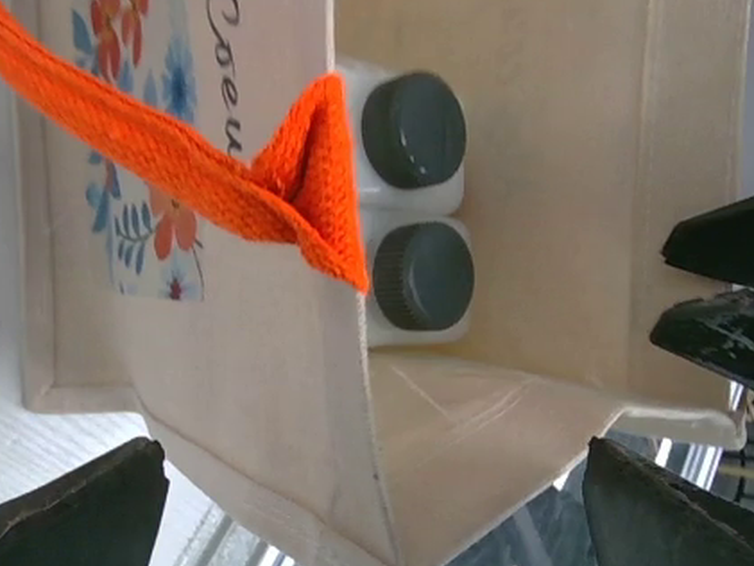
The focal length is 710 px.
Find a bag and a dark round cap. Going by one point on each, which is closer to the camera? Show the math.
Bag: at (586, 43), depth ~ 23.6 cm
Dark round cap: at (412, 115), depth ~ 21.4 cm
Comparison: 21.4 < 23.6
Answer: dark round cap
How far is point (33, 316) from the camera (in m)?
0.308
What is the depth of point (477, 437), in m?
0.186
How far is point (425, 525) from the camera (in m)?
0.149
